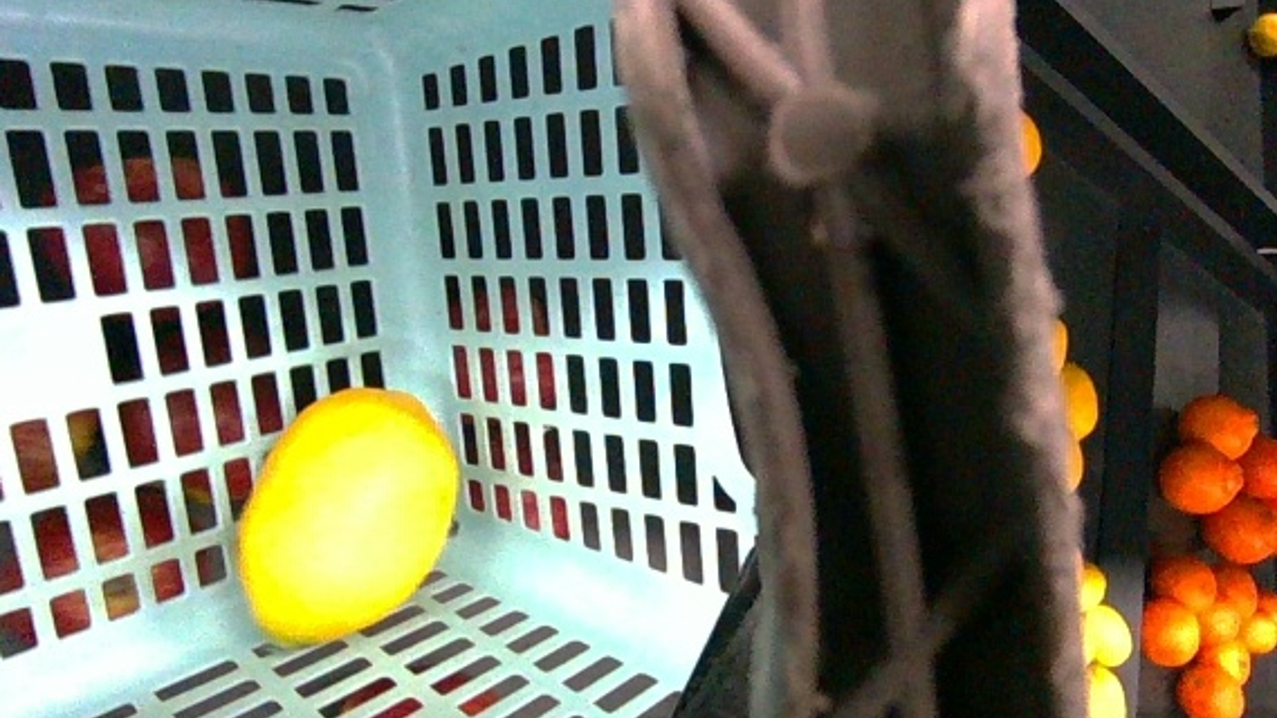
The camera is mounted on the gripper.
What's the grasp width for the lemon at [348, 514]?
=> 0.064 m
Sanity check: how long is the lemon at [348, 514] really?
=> 0.090 m
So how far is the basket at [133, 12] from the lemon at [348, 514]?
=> 0.162 m
